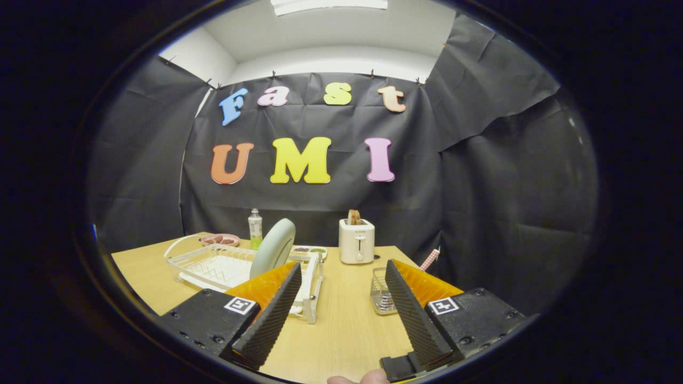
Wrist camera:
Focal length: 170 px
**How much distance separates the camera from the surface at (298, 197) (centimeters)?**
67.8 cm

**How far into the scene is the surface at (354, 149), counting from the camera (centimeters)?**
67.0 cm

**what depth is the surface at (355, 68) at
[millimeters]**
652 mm

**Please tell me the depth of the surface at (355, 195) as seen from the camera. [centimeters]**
67.3 cm

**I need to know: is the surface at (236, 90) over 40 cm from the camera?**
yep

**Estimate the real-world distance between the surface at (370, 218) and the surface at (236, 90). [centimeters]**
107.0 cm

